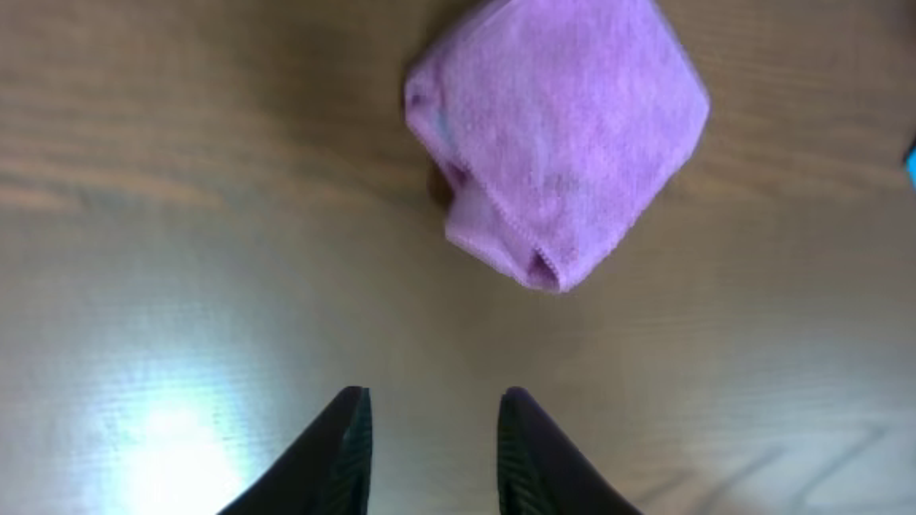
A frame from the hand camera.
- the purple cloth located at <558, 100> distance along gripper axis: 18.0 cm
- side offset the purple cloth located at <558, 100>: Right: 6.2 cm
